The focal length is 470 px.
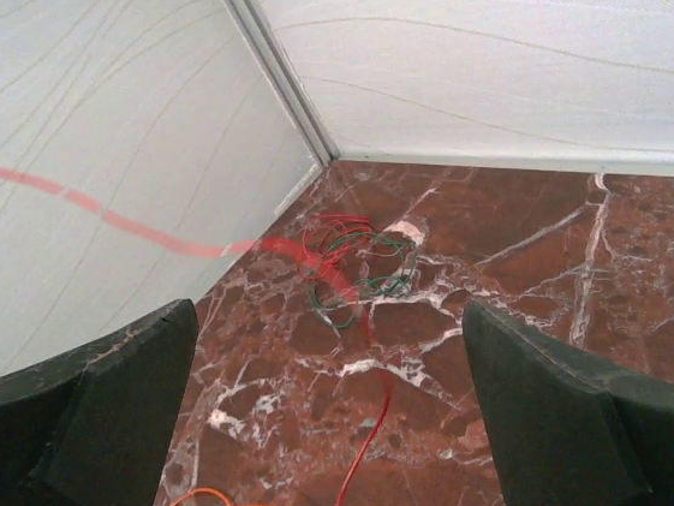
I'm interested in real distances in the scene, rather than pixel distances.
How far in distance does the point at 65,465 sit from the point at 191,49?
65.9 cm

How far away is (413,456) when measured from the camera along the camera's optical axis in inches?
13.89

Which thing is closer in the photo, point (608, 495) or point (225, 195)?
point (608, 495)

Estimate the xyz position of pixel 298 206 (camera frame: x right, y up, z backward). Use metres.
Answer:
(-0.058, 0.070, -0.710)

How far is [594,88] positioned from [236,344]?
18.05 inches

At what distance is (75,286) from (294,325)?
294 millimetres

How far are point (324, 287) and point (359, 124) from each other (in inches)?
11.62

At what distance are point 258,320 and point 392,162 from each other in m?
0.299

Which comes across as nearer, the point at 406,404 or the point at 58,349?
the point at 406,404

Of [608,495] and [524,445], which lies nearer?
[608,495]

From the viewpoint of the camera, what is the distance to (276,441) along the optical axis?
0.419 metres

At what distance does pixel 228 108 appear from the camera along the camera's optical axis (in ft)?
2.249

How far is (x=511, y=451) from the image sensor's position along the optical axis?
0.360 ft

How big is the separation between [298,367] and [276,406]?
0.045 metres

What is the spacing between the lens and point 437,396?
380mm

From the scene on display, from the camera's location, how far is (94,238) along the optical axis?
1.945ft

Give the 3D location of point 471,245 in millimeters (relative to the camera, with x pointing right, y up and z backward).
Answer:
(138, 7, -484)

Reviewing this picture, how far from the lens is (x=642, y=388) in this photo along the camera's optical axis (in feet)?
0.250

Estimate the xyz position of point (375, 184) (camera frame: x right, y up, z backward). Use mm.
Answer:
(53, 95, -655)

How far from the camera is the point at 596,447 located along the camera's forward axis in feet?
0.242

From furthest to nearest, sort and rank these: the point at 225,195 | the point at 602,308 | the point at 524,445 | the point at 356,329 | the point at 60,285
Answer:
the point at 225,195 → the point at 60,285 → the point at 356,329 → the point at 602,308 → the point at 524,445

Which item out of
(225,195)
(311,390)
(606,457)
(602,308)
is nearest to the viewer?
(606,457)

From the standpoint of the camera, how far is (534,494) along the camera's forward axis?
97mm
